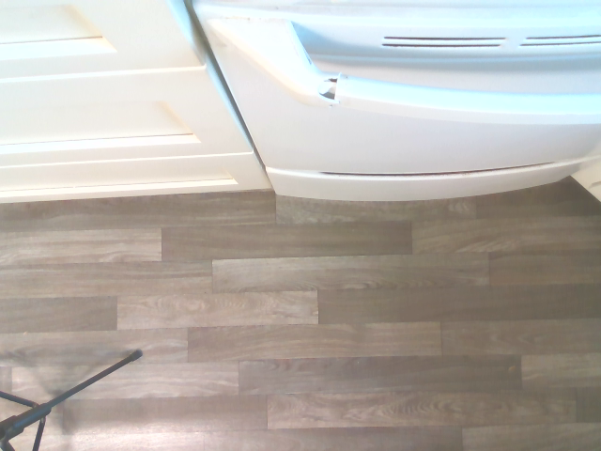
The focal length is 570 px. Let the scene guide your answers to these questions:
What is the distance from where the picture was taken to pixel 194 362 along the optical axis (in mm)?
1150

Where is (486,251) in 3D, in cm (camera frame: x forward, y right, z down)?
(115.8, 37.8, 5.0)

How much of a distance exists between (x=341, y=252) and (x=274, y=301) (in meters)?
0.168

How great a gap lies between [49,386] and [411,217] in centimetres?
80.5

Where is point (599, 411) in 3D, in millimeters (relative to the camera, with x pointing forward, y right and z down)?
(1139, 595, 366)

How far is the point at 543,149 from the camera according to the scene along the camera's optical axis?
2.629 feet

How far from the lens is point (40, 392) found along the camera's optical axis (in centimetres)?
114.9

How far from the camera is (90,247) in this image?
116.4 centimetres

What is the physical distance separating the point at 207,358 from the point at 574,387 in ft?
2.409

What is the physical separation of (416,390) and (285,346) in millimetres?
275

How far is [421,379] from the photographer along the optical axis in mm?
1144

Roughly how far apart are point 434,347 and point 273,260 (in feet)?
1.204

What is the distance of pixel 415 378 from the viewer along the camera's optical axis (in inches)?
45.06

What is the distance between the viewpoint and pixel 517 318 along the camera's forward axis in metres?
1.150

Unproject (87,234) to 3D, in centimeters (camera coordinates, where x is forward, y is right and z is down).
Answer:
(116.5, -43.2, 1.5)

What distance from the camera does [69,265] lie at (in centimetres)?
116.2

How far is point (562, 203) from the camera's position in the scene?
45.74 inches
